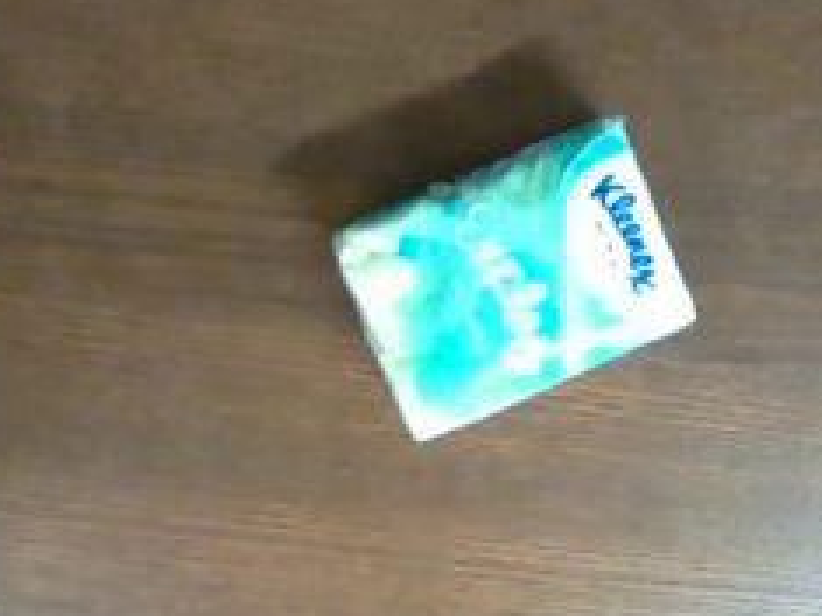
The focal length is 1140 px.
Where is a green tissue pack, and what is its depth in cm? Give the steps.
Location: (512, 285)
Edges: (368, 341), (657, 218)
Apparent size = sqrt((657 - 368)^2 + (341 - 218)^2) = 314 px
Actual size ≈ 7.3 cm
Distance from the camera = focal length * actual size / apparent size = 1140 * 7.3 / 314 = 26.5 cm
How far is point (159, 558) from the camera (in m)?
0.287
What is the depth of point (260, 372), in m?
0.286
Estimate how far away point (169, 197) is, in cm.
27.9
